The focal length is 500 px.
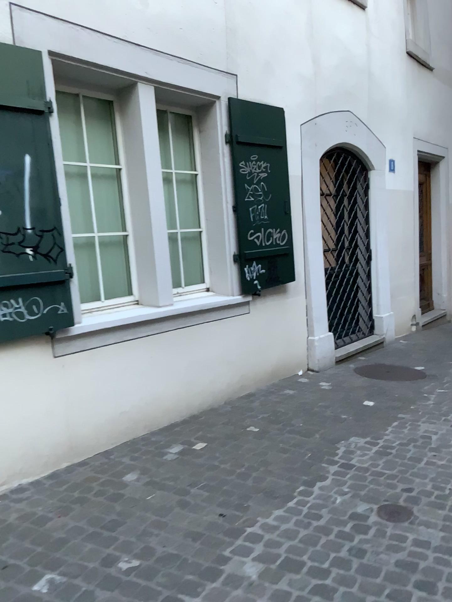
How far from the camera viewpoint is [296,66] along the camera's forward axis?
493 cm

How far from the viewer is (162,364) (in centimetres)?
384

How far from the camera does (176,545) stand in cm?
227

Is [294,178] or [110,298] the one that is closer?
[110,298]

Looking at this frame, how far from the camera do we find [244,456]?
3197 millimetres

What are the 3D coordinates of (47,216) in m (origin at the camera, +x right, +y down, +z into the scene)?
(-1.06, -0.46, 2.98)

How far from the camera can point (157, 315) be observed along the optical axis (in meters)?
3.80

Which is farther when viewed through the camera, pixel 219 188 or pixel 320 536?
pixel 219 188

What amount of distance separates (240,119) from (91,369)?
2.50 m

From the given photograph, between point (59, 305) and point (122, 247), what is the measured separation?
1016mm

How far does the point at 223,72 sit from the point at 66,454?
3.23m

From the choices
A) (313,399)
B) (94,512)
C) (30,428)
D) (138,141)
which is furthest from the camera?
(313,399)

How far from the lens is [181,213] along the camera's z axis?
4.40 meters

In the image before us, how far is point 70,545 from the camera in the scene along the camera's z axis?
2297 mm

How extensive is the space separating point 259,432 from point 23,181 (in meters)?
2.28

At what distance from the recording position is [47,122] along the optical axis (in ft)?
9.83

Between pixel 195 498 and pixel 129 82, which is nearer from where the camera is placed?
pixel 195 498

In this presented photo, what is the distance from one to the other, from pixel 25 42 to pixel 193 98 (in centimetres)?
157

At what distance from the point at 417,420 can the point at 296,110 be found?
3.11m

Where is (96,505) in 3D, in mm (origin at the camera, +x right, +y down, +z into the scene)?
(-676, 1112, 2639)

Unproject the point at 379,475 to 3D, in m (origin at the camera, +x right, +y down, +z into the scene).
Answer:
(0.88, 1.03, 2.86)

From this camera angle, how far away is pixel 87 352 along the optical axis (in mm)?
3314

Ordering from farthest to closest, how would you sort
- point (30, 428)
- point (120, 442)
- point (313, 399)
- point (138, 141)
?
point (313, 399), point (138, 141), point (120, 442), point (30, 428)
